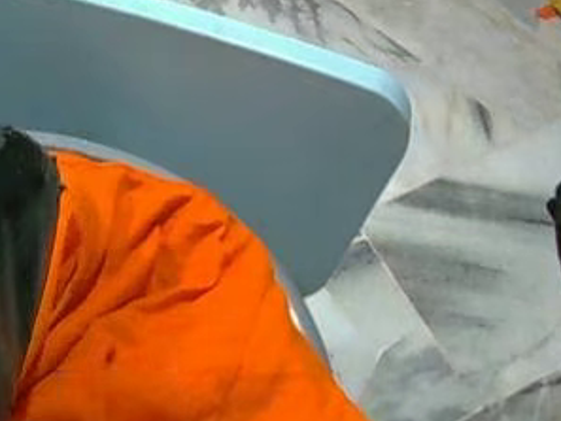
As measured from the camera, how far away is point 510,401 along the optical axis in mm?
1079

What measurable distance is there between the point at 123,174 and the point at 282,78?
12.3cm

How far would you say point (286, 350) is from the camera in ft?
1.047

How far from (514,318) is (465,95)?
509 mm

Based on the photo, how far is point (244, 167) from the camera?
1.579ft

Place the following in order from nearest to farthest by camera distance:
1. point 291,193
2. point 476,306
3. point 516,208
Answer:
point 291,193
point 476,306
point 516,208

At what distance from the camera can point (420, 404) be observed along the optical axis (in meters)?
1.047

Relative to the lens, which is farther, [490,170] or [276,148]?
[490,170]

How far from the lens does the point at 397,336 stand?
1108mm

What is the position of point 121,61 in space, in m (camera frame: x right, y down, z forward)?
(-0.095, -0.089, 0.444)

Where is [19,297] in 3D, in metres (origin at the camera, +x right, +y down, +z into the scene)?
(-0.031, 0.010, 0.089)

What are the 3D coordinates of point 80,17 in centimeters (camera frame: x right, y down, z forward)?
(-11.7, -11.2, 42.9)

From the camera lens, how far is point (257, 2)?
156.3 cm

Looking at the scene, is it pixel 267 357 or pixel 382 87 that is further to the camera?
pixel 382 87

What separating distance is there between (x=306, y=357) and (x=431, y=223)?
96.3cm

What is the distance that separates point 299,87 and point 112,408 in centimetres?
22.8

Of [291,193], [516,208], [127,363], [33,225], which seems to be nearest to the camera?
[33,225]

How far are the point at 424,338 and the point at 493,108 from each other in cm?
57.8

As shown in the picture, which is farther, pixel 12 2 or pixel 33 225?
pixel 12 2

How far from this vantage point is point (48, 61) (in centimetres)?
45.2

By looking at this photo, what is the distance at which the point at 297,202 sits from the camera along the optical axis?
1.616 ft

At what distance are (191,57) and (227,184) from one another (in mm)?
94

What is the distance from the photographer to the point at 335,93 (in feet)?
1.426
